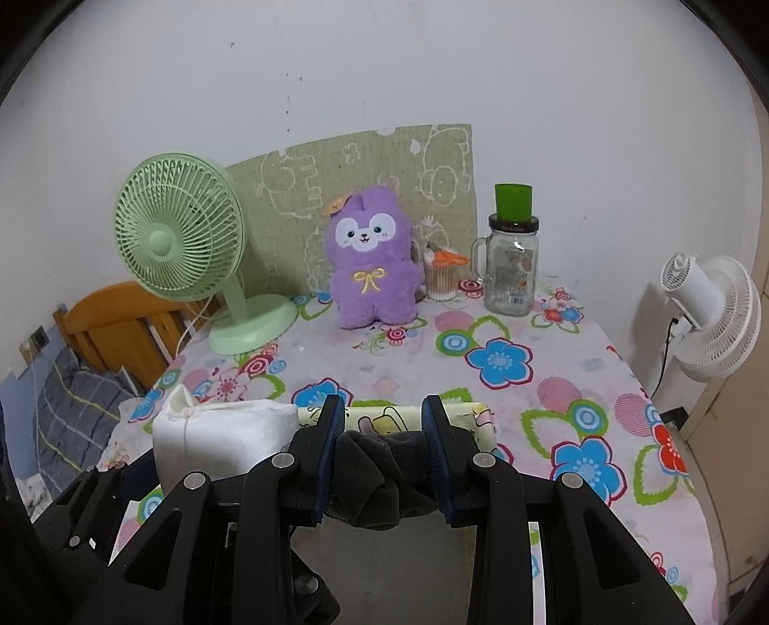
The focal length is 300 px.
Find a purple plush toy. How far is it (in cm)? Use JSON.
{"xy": [375, 281], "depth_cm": 41.1}
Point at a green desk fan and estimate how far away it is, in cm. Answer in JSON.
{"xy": [180, 220], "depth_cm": 27.9}
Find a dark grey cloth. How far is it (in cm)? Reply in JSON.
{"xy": [383, 484], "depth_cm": 10.1}
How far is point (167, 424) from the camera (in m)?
0.114
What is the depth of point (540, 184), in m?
0.426
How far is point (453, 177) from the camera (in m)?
0.443
